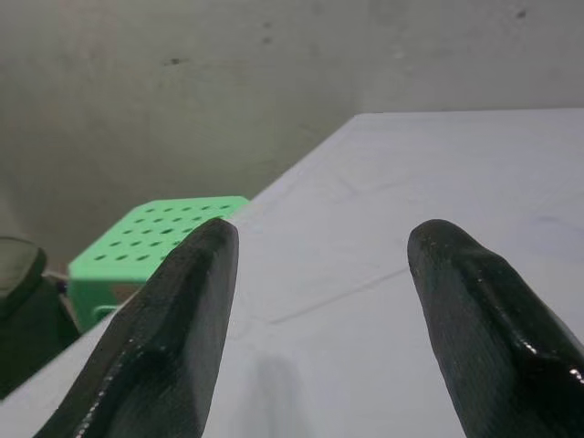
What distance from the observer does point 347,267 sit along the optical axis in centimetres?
23.5

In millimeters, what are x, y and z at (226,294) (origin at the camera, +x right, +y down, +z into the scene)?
(-15, 19, 87)

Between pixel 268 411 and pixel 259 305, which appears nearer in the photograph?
pixel 268 411

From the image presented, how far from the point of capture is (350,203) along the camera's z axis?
0.33 metres

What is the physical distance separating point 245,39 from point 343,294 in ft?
2.19

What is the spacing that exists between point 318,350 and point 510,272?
124 mm

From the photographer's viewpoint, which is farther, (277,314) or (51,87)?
(51,87)

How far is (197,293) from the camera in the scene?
66 millimetres

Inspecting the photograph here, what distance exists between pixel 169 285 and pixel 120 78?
2.940 feet

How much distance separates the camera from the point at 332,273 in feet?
0.76

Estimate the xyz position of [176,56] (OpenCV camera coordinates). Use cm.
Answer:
(-24.1, -32.6, 76.8)

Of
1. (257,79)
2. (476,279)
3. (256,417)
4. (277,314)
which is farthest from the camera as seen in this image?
(257,79)

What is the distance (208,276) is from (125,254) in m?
0.58

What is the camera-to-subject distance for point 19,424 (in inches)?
6.37

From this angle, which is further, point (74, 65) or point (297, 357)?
point (74, 65)

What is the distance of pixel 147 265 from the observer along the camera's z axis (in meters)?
0.55

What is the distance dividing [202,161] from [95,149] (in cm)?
33.3

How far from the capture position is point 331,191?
1.162ft

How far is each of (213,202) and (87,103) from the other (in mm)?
438

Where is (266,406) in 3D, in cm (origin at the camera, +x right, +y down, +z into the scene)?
(-1.1, 8.1, 15.3)

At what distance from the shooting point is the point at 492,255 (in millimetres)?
74

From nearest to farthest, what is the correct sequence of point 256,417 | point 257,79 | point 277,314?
point 256,417
point 277,314
point 257,79

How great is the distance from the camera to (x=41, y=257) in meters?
0.74
